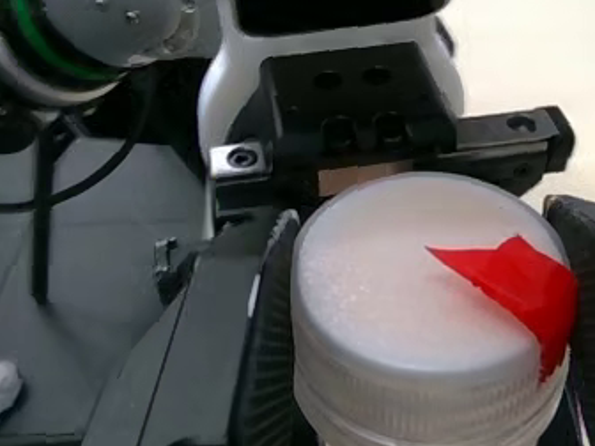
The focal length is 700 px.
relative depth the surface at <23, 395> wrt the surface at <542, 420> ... 1058 mm
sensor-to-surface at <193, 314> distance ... 71 mm
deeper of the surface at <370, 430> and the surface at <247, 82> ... The surface at <247, 82>
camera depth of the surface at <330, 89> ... 133 mm
